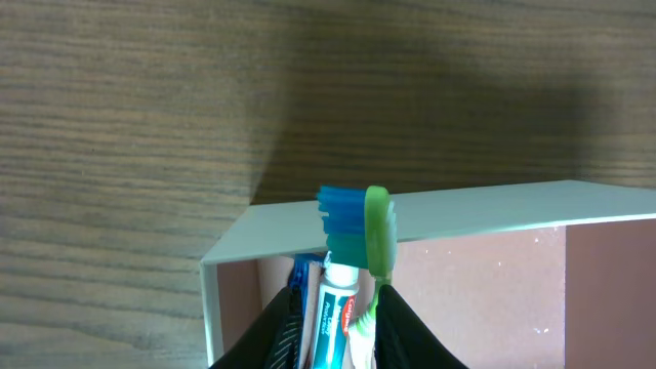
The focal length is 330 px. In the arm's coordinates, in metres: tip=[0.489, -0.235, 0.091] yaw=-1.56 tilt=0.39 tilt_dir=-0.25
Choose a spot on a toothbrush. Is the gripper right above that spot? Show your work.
Toothbrush: at (354, 242)
Where the gripper would land: (311, 230)
Offset right in the picture ≈ 0.006 m
Offset up in the picture ≈ 0.020 m, after correcting for the viewing angle (in raw pixels, the point is below the landing spot)
Picture right, in the arm's axes = (cos(yaw), sin(yaw)) = (cos(-1.56), sin(-1.56)) = (0.011, -1.000)
Picture up, in the arm's axes = (-sin(yaw), cos(yaw)) = (1.000, 0.011)
Move = offset right × picture right + offset up × picture up = 0.006 × (0.011, -1.000) + 0.020 × (1.000, 0.011) = (0.020, -0.006) m
Goal = tip + move = (0.489, -0.235) + (0.020, -0.006) = (0.509, -0.241) m
Length of the move = √(0.020² + (-0.006)²) = 0.021 m
Lined up (within 0.02 m)? 0.021 ≥ 0.02, so no
